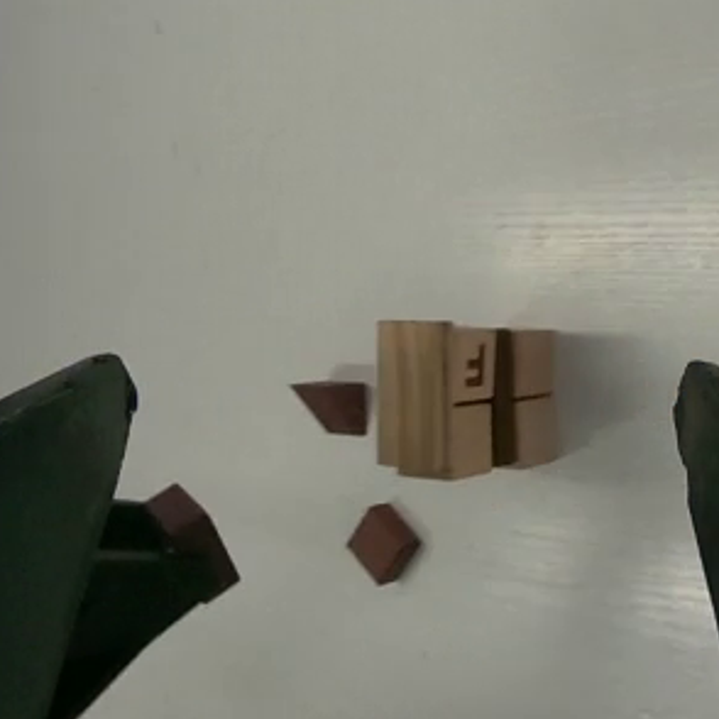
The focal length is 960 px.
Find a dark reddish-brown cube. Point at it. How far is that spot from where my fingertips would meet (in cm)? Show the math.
Where the fingertips would meet: at (398, 383), depth ≈ 14.9 cm
Dark reddish-brown cube: at (382, 544), depth ≈ 48.9 cm
Ahead = object depth - fingertip depth = 48.9 - 14.9 = 34.0 cm
Right of the fingertips ≈ -2.0 cm
Down from the fingertips ≈ 12.4 cm
Total distance = √(ahead² + right² + down²) = √(34.0² + (-2.0)² + 12.4²) = 36.2 cm
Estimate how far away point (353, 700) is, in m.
0.516
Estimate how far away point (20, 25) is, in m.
0.765
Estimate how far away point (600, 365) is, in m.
0.431
